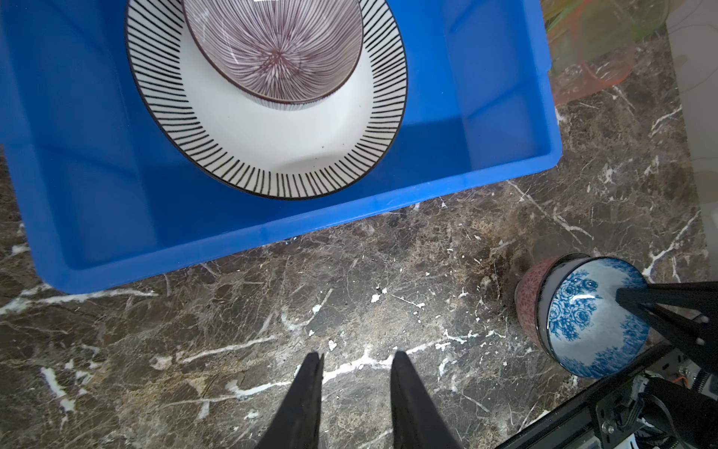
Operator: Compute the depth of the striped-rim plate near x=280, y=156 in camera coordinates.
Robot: 0.215 m
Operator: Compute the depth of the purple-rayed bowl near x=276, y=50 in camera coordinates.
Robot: 0.204 m
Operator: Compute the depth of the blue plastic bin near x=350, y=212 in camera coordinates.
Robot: 0.165 m
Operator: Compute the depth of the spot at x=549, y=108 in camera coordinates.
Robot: 0.216 m
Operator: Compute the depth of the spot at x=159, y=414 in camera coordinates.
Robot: 0.219 m
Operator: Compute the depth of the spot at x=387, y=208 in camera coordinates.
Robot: 0.172 m
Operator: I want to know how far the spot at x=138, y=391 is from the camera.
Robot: 0.215 m
